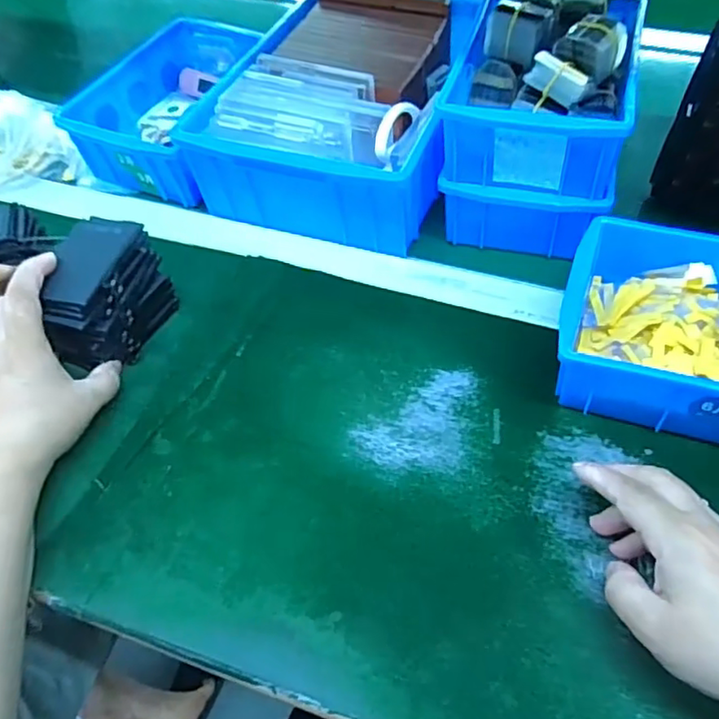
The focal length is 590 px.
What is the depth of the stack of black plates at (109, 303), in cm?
42.5
